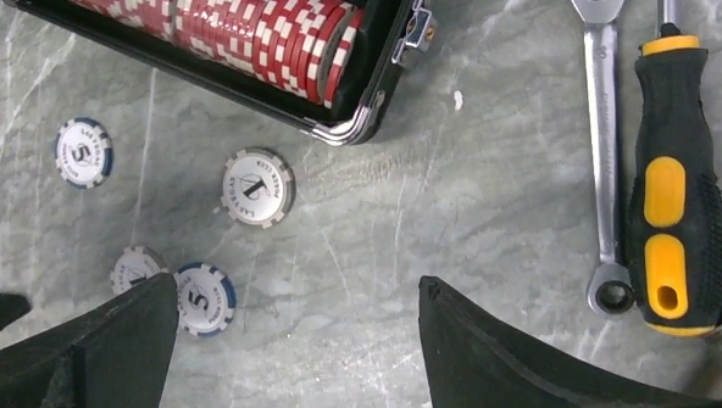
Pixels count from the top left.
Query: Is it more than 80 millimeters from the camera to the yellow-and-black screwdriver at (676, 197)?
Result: Yes
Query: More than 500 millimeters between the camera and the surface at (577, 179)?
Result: No
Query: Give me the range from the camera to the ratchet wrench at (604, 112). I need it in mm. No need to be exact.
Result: 209 millimeters
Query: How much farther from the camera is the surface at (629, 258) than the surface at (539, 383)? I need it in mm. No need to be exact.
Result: 125 millimeters
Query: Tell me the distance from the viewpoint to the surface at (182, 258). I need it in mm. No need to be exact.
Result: 276 millimeters
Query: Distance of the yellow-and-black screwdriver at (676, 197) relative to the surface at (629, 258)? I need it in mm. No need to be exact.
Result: 28 millimeters
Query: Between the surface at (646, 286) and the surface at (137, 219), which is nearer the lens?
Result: The surface at (646, 286)
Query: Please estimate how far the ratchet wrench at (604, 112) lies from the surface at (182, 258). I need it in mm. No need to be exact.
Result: 209 millimeters
